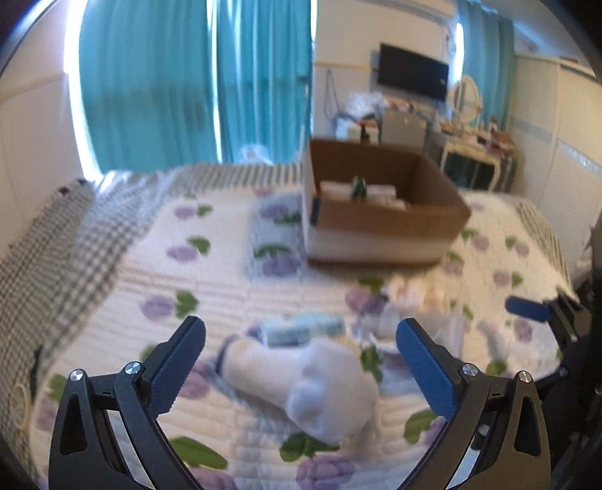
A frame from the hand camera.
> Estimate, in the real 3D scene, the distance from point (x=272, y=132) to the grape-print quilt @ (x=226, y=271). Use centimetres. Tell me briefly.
About 202.2 centimeters apart.
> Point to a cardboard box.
(x=380, y=222)
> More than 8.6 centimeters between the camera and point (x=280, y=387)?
Yes.
